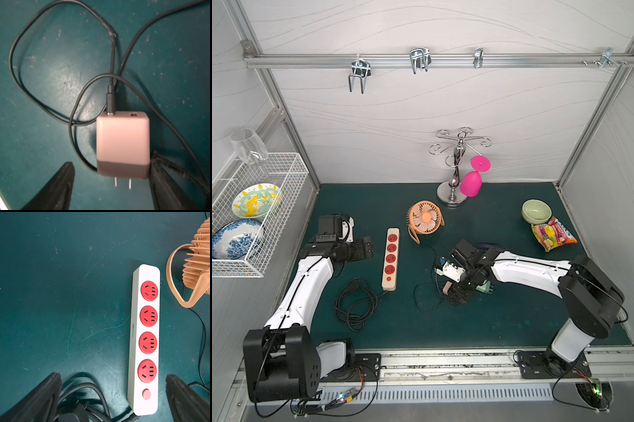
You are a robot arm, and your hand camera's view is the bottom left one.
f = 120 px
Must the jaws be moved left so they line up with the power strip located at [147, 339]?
Nope

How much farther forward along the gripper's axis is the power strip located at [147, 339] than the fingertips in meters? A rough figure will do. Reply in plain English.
The power strip located at [147, 339] is 0.10 m ahead.

